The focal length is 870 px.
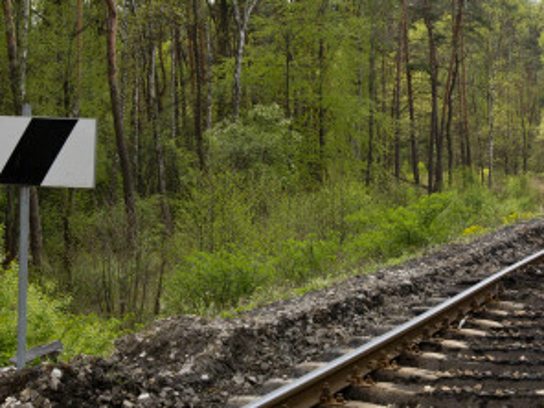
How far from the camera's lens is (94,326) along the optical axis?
37.2 feet

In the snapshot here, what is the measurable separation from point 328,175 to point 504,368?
25.4m

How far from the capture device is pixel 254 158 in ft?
82.7

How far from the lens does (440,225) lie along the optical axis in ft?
51.8

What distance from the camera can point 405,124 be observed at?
1512 inches

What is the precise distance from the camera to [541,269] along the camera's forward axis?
9963 mm

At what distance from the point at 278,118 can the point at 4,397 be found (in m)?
22.8

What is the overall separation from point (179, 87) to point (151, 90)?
20.4ft

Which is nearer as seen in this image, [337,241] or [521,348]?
[521,348]

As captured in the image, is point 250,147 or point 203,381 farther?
point 250,147

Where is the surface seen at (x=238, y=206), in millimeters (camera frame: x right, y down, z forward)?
(-658, 42, 18091)

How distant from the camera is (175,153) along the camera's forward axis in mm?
33233

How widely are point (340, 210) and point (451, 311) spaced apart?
14199 mm

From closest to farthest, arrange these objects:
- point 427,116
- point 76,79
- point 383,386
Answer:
point 383,386
point 76,79
point 427,116

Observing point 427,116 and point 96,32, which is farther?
point 427,116

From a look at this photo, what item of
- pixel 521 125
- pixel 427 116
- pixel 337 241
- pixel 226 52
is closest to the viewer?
pixel 337 241

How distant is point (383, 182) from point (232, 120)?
9107 millimetres

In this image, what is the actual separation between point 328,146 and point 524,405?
2884 centimetres

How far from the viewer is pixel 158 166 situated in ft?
102

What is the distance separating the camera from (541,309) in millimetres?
7645

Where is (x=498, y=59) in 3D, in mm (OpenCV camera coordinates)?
(15388, -9793, 57214)

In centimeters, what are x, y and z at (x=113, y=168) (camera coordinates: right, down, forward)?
(-585, -139, 3385)

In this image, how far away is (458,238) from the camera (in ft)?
49.2
